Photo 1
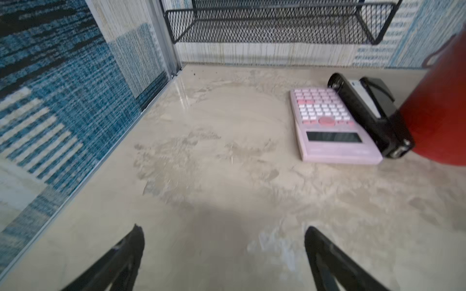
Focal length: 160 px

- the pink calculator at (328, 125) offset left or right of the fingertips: Right 14 cm
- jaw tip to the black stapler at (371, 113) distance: 23 cm
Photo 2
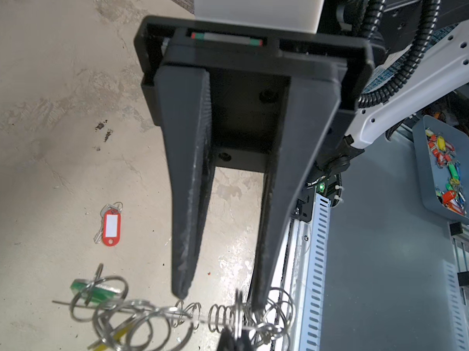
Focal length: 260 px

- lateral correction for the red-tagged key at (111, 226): Left
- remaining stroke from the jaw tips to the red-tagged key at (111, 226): 25 cm
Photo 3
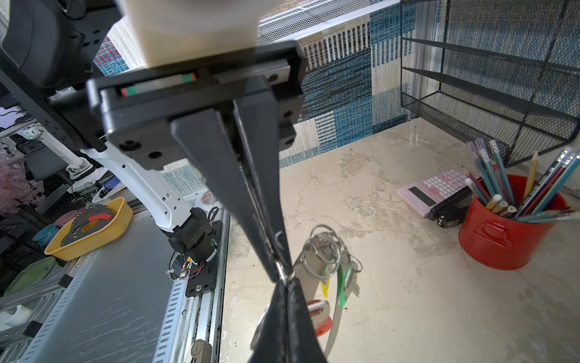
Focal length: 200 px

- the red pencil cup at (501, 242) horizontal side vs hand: Right
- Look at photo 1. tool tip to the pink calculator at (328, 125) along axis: 14 cm
